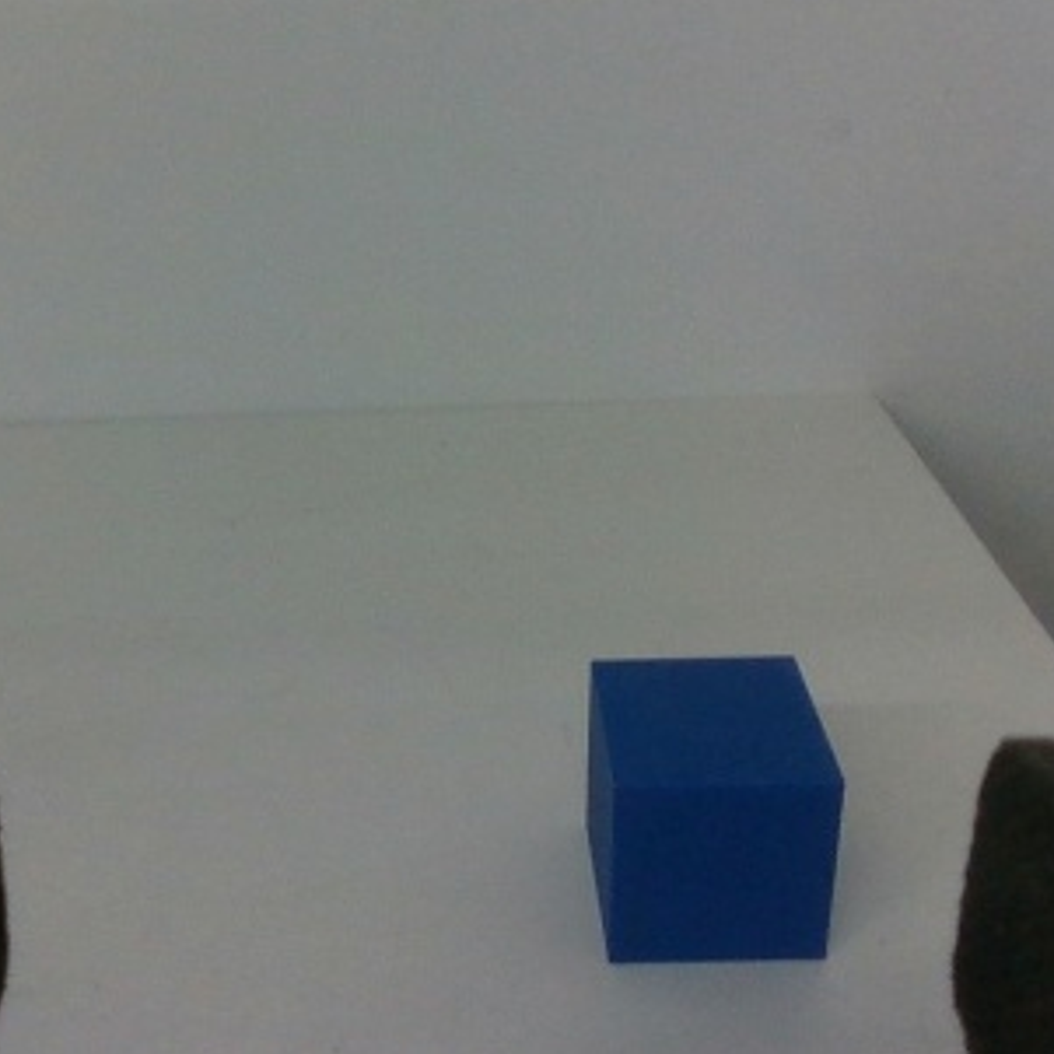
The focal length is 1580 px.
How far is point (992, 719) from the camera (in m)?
0.448
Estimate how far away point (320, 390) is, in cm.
65.7
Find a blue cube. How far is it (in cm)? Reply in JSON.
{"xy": [712, 807], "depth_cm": 33.9}
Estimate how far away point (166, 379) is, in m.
0.653
